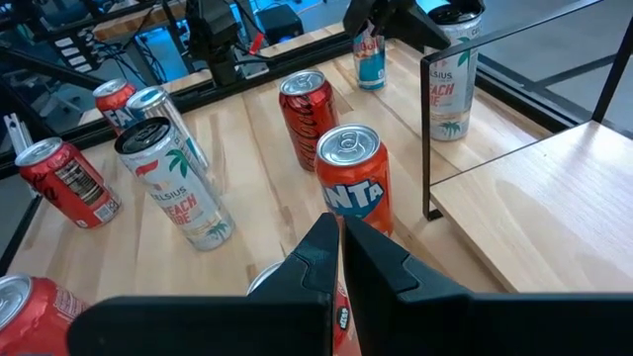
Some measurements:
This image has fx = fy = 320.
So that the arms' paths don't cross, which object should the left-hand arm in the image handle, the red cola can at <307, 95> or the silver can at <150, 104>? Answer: The silver can.
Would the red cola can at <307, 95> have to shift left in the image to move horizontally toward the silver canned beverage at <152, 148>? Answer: Yes.
